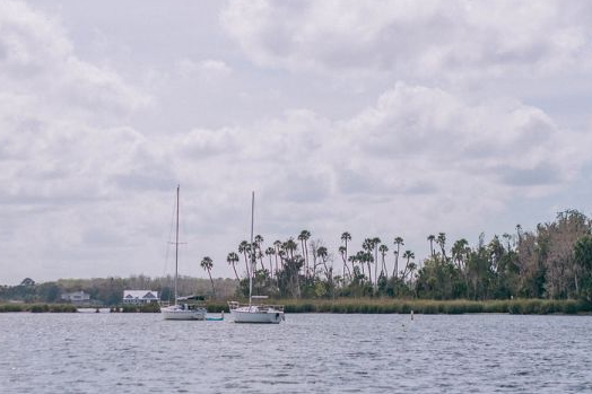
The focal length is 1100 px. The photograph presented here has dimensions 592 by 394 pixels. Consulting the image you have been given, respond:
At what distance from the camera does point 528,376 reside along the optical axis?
51454 mm

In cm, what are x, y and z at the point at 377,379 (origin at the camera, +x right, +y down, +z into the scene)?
(374, 836, 5007)

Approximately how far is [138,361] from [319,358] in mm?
10915

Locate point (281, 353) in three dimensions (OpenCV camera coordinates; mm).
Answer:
(-904, 10662, 75139)

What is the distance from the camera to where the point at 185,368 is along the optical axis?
60126mm

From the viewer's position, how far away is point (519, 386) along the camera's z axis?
1793 inches

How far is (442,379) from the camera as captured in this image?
49.5 metres

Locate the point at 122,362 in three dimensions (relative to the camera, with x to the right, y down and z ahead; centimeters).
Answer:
(-1004, 973, 6583)

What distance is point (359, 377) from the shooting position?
5163 cm

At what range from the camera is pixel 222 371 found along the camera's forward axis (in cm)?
5685

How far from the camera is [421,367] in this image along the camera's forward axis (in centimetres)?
5910

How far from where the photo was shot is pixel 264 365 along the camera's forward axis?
62.3 m

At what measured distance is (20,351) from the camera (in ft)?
265
